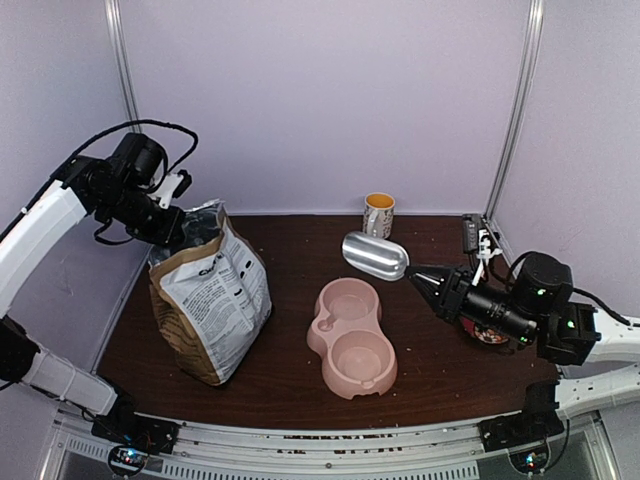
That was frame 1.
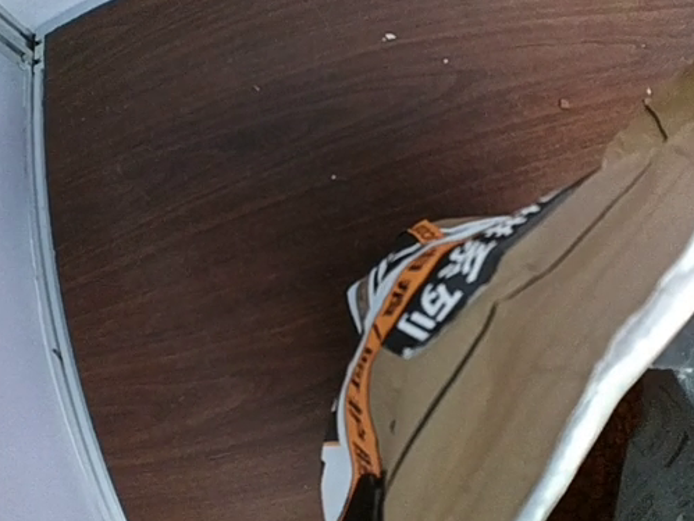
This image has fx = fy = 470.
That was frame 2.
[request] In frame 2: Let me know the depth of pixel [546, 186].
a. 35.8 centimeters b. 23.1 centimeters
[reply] a
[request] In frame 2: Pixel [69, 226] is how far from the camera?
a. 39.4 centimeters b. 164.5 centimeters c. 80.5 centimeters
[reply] a
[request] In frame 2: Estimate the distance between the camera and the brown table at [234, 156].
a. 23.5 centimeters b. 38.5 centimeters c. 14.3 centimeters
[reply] b
